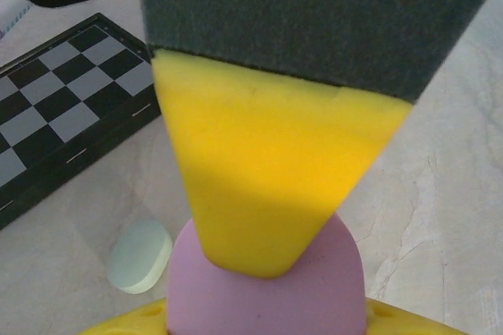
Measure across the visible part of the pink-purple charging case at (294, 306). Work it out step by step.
True size ~ 3.9 cm
Opposite edges: (167, 306), (364, 306)
Size in the image = 364 - 167 = 197 px
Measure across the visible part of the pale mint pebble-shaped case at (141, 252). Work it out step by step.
True size ~ 6.0 cm
Opposite edges: (121, 290), (158, 221)
Size in the image = sqrt((158 - 121)**2 + (290 - 221)**2) = 78 px
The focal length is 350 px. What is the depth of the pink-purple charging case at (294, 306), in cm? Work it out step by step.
Depth = focal length * true size / size in the image = 350 * 3.9 / 197 = 6.9 cm
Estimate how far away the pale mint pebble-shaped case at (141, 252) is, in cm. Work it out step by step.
Depth = focal length * true size / size in the image = 350 * 6.0 / 78 = 26.9 cm
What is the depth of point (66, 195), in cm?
35.0
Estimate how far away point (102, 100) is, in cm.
36.0
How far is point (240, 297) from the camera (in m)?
0.069
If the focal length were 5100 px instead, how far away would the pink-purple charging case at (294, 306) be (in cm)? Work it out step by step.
Depth = focal length * true size / size in the image = 5100 * 3.9 / 197 = 101.0 cm
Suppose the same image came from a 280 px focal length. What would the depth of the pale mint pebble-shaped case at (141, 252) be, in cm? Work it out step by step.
Depth = focal length * true size / size in the image = 280 * 6.0 / 78 = 21.5 cm
